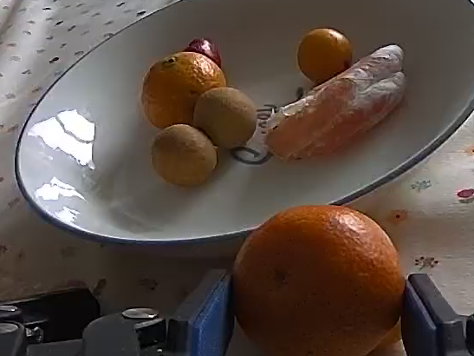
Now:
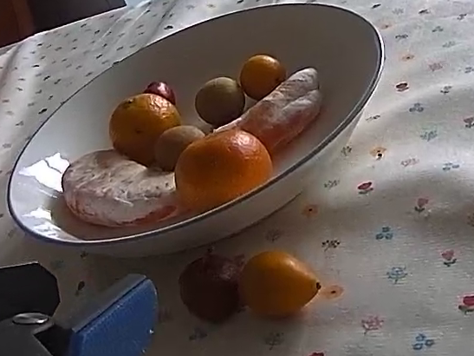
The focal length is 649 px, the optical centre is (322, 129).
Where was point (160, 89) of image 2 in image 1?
[205, 49]
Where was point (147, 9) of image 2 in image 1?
out of view
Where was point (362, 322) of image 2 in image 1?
out of view
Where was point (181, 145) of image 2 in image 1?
[229, 119]
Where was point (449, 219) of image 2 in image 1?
out of view
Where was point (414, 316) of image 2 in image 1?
out of view
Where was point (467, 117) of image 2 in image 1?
out of view
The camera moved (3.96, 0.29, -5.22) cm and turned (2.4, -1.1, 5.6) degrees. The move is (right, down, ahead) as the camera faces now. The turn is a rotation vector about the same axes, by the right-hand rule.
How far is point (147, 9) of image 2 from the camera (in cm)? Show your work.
In image 1: out of view, so can't triangulate
Depth ≈ 61.4 cm
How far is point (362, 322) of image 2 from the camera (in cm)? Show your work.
In image 1: out of view, so can't triangulate
Depth ≈ 22.0 cm
